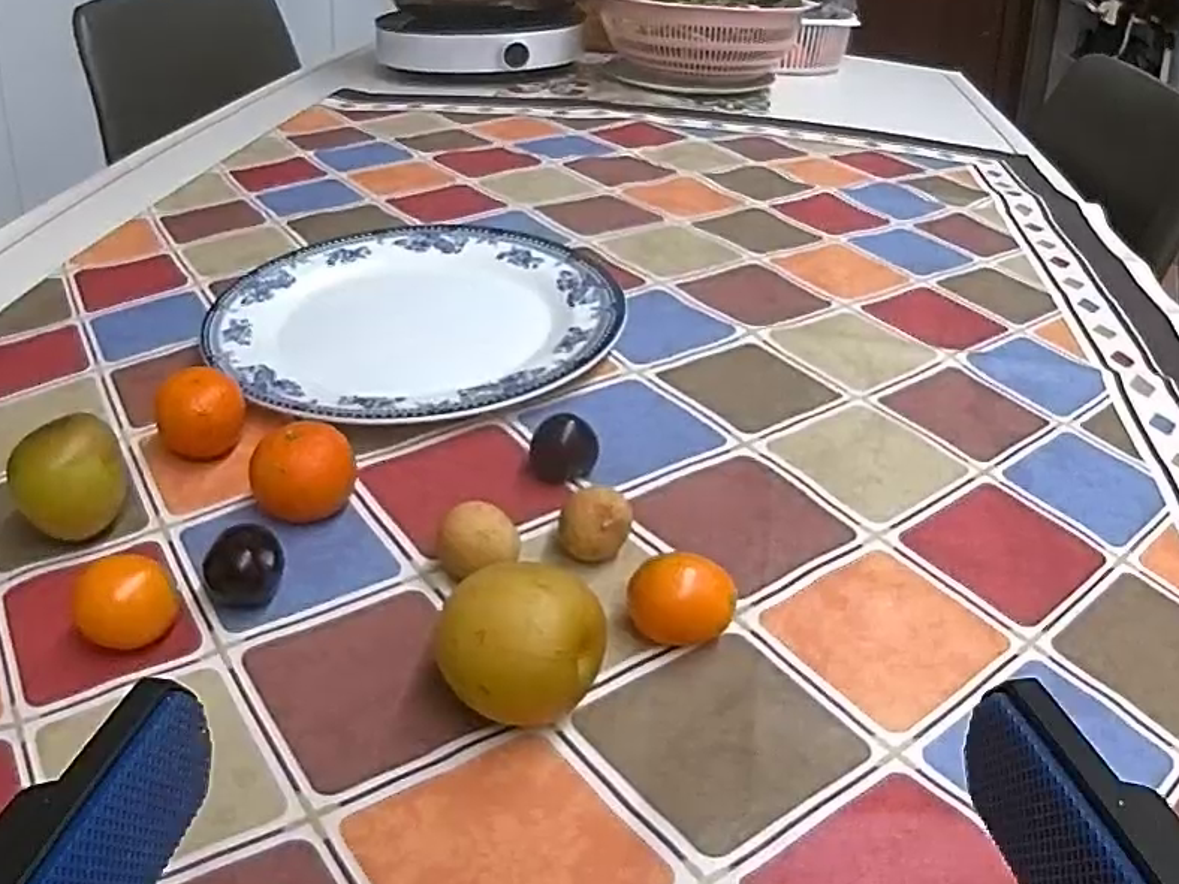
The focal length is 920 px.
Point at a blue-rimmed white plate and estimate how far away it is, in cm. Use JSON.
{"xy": [428, 322], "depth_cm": 47.2}
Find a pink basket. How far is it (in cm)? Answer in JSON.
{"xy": [678, 39], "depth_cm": 88.6}
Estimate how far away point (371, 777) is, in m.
0.243
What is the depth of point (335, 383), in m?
0.418
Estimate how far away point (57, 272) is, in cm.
52.9
